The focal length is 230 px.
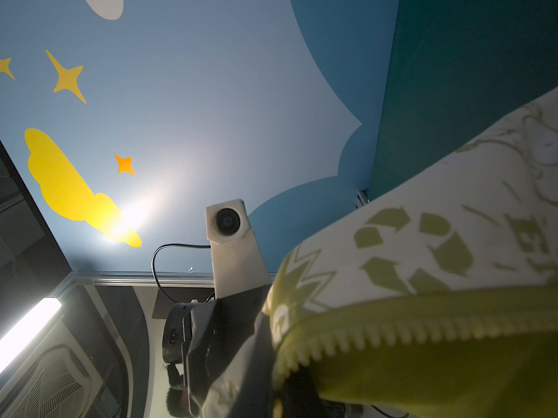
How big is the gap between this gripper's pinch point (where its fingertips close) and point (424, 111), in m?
0.348

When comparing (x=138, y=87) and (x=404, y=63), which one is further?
(x=138, y=87)

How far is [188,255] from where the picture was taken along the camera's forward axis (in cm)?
76.8

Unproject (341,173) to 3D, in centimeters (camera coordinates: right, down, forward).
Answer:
(15.9, -8.7, 60.6)

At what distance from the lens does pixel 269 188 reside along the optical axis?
0.633 meters

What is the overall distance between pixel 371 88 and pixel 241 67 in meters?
0.284

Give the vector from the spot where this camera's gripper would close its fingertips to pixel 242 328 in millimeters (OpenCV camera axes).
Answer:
(-22, 35, 75)

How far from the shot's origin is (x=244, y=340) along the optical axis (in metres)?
0.170

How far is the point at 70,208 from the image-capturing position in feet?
2.244

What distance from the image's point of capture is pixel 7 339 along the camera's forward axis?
0.589 meters

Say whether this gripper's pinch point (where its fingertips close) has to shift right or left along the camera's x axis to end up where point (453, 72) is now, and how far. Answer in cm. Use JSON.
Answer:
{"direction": "right", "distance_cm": 20.2}

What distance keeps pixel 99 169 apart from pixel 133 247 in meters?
0.256

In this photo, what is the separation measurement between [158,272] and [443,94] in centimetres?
87.9

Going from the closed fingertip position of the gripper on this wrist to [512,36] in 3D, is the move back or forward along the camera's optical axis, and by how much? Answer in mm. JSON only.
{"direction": "forward", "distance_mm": 96}

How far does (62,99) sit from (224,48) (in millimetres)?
412

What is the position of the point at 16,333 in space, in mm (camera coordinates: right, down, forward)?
(-679, 302, 605)

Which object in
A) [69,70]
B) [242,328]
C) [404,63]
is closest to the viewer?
[242,328]

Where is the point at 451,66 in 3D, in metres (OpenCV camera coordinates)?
(0.198, -0.154, 0.266)

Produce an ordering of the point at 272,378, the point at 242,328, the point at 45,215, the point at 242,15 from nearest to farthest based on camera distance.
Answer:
the point at 272,378 → the point at 242,328 → the point at 242,15 → the point at 45,215

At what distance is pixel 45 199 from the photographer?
0.671 m

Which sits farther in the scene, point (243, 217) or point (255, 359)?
point (243, 217)

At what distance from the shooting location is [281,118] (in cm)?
53.8

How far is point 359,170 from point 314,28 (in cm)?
31.4

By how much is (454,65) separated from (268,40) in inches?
13.45

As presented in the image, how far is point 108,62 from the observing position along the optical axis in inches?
19.04

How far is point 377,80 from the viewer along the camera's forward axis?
19.35 inches
